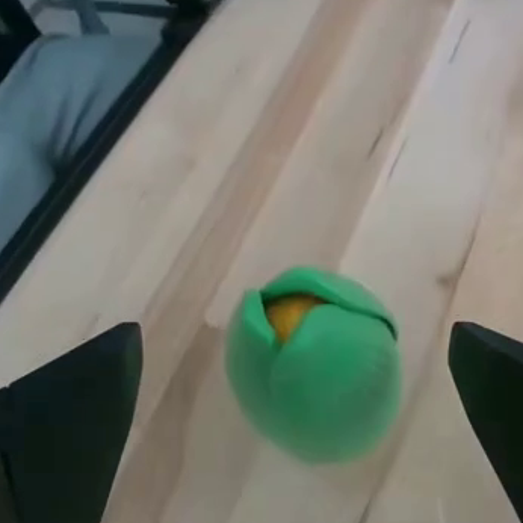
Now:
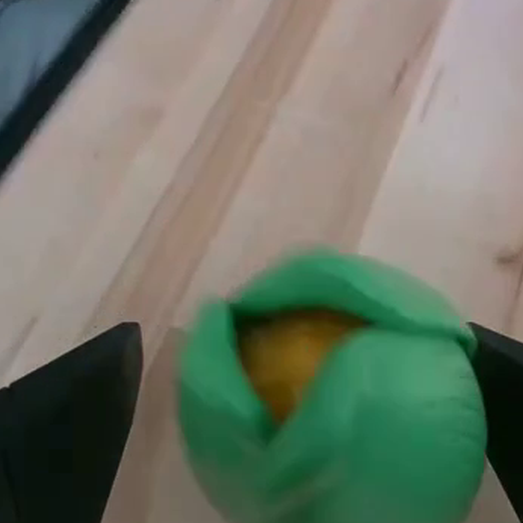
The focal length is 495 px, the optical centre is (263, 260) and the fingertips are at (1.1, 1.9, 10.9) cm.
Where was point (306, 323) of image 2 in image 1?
[295, 301]
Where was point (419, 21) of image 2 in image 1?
[392, 100]
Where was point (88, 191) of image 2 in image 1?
[135, 223]
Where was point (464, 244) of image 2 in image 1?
[415, 269]
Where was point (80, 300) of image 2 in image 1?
[130, 307]
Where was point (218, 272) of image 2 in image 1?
[237, 285]
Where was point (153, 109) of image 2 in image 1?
[187, 159]
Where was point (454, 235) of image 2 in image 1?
[407, 262]
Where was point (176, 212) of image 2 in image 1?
[205, 240]
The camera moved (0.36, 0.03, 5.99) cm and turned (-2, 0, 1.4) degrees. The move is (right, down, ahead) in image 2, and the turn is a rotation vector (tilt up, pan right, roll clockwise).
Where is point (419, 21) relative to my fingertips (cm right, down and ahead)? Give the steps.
Same point in image 1: (392, 100)
Lens distortion: small
Without the rotation = (392, 100) rotated by (2, 0, -1.4) degrees = (389, 78)
Disparity in y = 78 − 21 = 57 px
Pixels from centre = 78 − 260 = -182 px
Depth = (focal length × move down − pixels from centre × move ahead) / disparity = (495 × 0.03 − (-182) × 5.99) / 57 = (14.85 − (-1090.18)) / 57 = 1105.03 / 57 = 19.4 cm
Right of the camera = (x − centre x) × depth / focal length = (419 − 263) × 19.4 / 495 = 6.1 cm
Down from the camera = (y − centre y) × depth / focal length = (21 − 260) × 19.4 / 495 = -9.4 cm
From the fingertips = (right, down, depth) − fingertips = (6.1, -9.4, 19.4) − (1.1, 1.9, 10.9) = (5.0, -11.3, 8.5) cm
Would the fingertips close on that exact spot? no
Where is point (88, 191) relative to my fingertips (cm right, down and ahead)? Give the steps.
Same point in image 1: (135, 223)
Lens distortion: small
Without the rotation = (135, 223) rotated by (2, 0, -1.4) degrees = (134, 209)
Disparity in x = 134 − 88 = 46 px
Pixels from centre = 134 − 263 = -129 px
Depth = (focal length × move right − pixels from centre × move ahead) / disparity = (495 × 0.36 − (-129) × 5.99) / 46 = (178.2 − (-772.71)) / 46 = 950.91 / 46 = 20.7 cm
Right of the camera = (x − centre x) × depth / focal length = (88 − 263) × 20.7 / 495 = -7.3 cm
Down from the camera = (y − centre y) × depth / focal length = (191 − 260) × 20.7 / 495 = -2.9 cm
From the fingertips = (right, down, depth) − fingertips = (-7.3, -2.9, 20.7) − (1.1, 1.9, 10.9) = (-8.4, -4.8, 9.8) cm
Would the fingertips close on that exact spot? no
